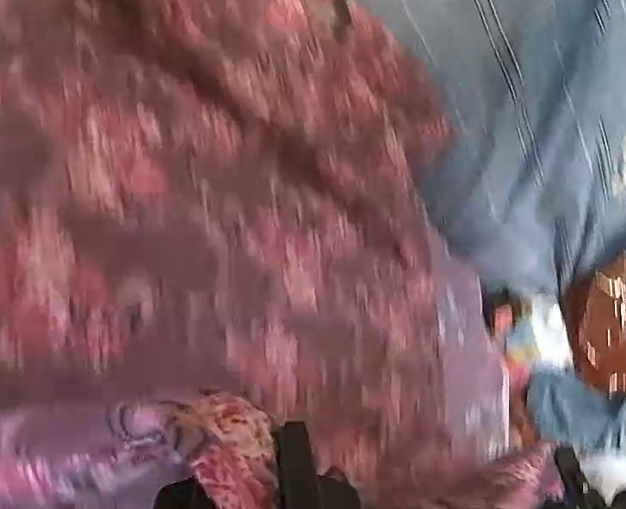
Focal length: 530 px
### As seen in the photo, which lies farther from the camera: the spot at pixel (486, 12) or the small red floral garment @ (195, 152)?
A) the spot at pixel (486, 12) B) the small red floral garment @ (195, 152)
A

### How far are the spot at pixel (226, 321) and the small red floral garment @ (195, 152) from each other?
A) 0.412 m B) 0.903 m C) 0.188 m D) 0.086 m
D

### distance from camera to the spot at pixel (226, 321)?
A) 0.170 m B) 0.253 m
B

### Distance from camera to the spot at pixel (306, 285): does it exceed 0.77 m?
A) Yes B) No
B

### how far is the spot at pixel (486, 12) from the spot at pixel (613, 263) in real life
A) 0.374 m B) 0.533 m
B

### what's the real distance the spot at pixel (306, 285) to the spot at pixel (183, 241)
A) 0.208 m B) 0.103 m C) 0.418 m
B

